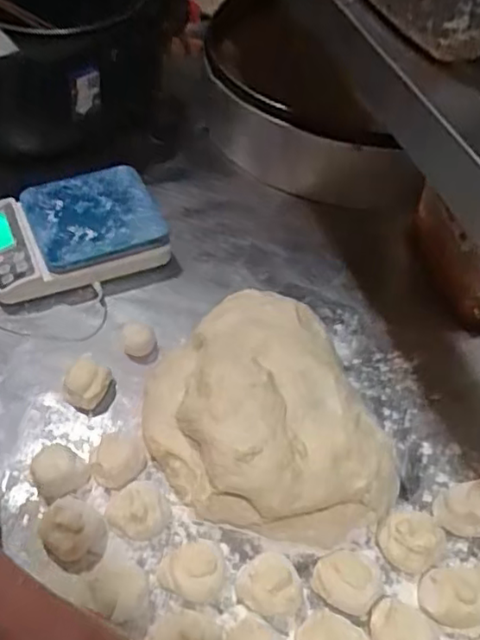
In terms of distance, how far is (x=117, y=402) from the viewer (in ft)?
2.153

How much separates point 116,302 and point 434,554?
425 millimetres

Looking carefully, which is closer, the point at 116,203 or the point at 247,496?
the point at 247,496

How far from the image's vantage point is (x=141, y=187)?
79.9 centimetres

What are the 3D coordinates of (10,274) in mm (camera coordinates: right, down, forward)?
(-258, -51, 705)

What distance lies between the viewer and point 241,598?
515 millimetres

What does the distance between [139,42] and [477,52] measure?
1.670 feet

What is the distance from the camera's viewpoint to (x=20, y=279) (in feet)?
2.313

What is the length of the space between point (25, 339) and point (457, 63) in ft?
1.558

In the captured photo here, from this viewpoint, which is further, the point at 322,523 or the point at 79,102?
the point at 79,102

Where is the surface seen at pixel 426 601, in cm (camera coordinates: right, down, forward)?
(15.5, 23.3, 52.0)

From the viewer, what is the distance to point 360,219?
851 millimetres

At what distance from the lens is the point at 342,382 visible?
0.624m

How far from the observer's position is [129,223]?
76.5cm

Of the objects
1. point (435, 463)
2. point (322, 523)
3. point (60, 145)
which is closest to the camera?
point (322, 523)

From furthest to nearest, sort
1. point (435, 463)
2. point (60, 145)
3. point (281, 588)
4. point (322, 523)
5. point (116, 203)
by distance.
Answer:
point (60, 145), point (116, 203), point (435, 463), point (322, 523), point (281, 588)

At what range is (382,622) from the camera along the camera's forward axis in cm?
50.5

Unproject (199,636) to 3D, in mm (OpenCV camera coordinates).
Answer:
(-30, 245, 466)

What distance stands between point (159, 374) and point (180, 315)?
10.2 centimetres

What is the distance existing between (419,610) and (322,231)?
0.497m

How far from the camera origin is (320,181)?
863mm

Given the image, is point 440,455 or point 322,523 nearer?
point 322,523

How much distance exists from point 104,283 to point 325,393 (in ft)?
0.973
